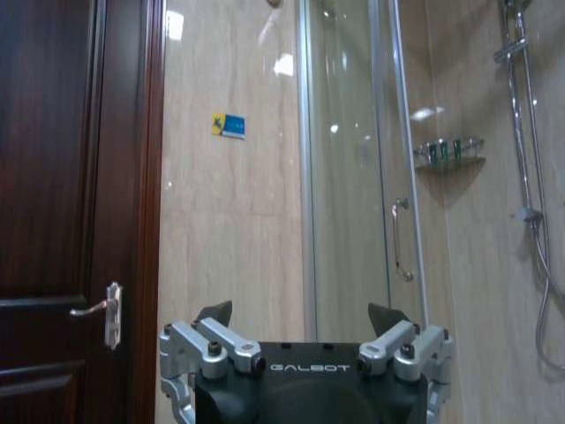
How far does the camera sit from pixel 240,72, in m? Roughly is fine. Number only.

1.04

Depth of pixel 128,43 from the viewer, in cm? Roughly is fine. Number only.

97

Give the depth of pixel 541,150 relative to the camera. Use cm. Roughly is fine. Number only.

110

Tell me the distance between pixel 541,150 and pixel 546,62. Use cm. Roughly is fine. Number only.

26

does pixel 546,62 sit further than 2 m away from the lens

no

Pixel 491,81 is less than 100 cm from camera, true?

no

